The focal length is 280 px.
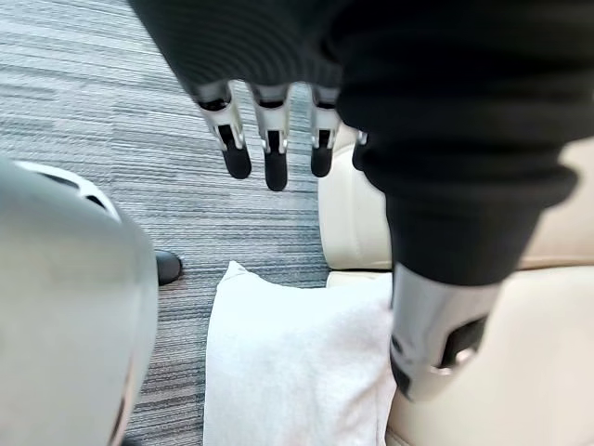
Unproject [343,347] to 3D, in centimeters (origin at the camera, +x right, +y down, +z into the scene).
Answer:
(3.9, 11.6, 27.9)

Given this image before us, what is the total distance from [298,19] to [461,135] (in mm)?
39

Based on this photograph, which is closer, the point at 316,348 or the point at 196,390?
the point at 316,348

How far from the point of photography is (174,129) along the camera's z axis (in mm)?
570

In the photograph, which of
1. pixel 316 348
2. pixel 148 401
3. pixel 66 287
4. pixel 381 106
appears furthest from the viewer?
pixel 148 401

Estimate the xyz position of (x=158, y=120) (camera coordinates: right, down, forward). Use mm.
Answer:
(-291, -220, 563)

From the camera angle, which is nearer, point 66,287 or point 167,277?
point 66,287

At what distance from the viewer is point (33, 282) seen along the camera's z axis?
108 mm

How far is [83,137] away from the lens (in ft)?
1.676

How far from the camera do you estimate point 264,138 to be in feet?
0.524

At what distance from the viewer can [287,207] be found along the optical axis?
62.9cm

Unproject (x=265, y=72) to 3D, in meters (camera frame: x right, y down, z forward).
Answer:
(-0.010, -0.041, 0.074)

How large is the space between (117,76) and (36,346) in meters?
0.616

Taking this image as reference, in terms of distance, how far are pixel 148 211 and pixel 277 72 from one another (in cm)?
54.1

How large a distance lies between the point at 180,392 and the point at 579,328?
59.4 centimetres

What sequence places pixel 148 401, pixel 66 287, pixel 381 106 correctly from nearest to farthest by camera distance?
pixel 381 106
pixel 66 287
pixel 148 401

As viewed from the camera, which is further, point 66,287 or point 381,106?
point 66,287

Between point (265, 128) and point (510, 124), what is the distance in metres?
0.125

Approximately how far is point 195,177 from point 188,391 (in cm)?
40.5

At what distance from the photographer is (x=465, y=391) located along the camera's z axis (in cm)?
28.1

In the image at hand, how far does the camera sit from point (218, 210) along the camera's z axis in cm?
57.6

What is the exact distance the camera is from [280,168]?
17.6 cm

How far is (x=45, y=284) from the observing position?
112mm
